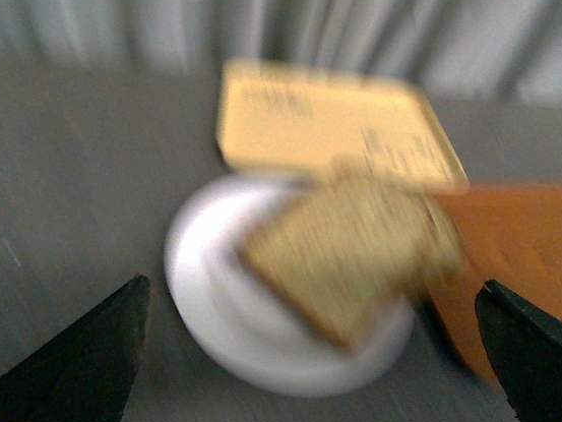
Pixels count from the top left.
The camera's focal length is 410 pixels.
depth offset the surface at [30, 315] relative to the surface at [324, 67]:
-351 millimeters.
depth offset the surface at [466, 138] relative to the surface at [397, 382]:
279 millimeters.
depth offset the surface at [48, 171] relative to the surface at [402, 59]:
-240 millimeters.
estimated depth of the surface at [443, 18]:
630 millimeters.
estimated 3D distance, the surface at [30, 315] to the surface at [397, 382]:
282 millimeters.
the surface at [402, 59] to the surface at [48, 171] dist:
541 millimeters.
